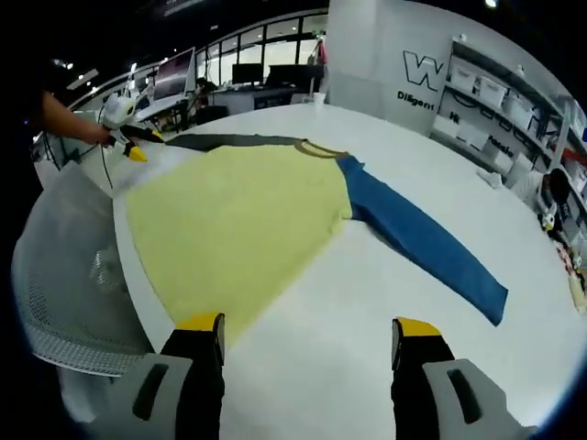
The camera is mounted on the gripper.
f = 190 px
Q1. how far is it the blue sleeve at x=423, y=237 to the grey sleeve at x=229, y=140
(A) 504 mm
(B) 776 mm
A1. (A) 504 mm

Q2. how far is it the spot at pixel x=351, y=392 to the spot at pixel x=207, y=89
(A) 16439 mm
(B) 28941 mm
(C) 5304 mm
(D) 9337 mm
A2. (C) 5304 mm

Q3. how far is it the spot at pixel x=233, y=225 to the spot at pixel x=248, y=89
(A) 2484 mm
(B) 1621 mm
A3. (A) 2484 mm

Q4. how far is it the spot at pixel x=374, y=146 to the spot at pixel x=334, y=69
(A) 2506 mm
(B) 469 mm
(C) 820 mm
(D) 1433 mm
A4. (A) 2506 mm

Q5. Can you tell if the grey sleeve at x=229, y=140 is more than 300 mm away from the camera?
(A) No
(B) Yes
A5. (B) Yes

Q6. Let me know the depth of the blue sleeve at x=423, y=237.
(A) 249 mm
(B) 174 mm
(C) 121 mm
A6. (A) 249 mm

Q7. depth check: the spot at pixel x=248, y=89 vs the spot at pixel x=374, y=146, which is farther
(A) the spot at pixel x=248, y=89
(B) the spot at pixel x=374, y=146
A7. (A) the spot at pixel x=248, y=89

